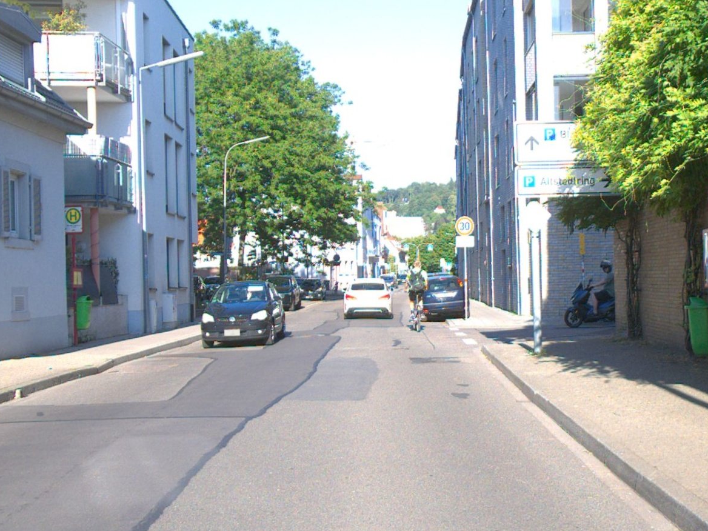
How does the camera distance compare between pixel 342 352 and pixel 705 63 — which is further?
pixel 342 352

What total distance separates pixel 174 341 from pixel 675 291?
1361 centimetres

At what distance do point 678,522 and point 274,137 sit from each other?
5058cm

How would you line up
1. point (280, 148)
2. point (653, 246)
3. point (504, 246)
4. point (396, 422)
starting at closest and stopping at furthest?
point (396, 422) → point (653, 246) → point (504, 246) → point (280, 148)

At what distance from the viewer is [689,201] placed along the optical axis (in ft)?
45.8

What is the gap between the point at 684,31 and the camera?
29.3 ft

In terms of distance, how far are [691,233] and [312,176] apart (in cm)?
4253

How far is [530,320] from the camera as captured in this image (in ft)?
95.4

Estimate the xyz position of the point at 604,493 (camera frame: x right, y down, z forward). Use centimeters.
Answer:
(185, 160, 715)

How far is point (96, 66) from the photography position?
2506cm

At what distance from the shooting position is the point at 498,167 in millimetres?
40130

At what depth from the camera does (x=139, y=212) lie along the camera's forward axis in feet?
89.4

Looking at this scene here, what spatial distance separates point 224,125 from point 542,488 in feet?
167

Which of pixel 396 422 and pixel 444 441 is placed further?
pixel 396 422

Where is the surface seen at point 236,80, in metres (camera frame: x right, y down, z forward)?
(-6.68, -10.07, 56.14)

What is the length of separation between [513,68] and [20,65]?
60.1 feet

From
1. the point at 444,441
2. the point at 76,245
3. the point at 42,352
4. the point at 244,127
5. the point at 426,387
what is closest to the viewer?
the point at 444,441

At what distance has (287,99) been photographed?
5805 centimetres

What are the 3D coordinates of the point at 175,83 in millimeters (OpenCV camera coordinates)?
(-6173, -6012, 34181)

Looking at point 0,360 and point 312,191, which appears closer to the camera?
point 0,360

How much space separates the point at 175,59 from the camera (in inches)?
1345

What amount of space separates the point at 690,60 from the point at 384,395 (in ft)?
20.3

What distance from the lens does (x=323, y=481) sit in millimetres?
7877
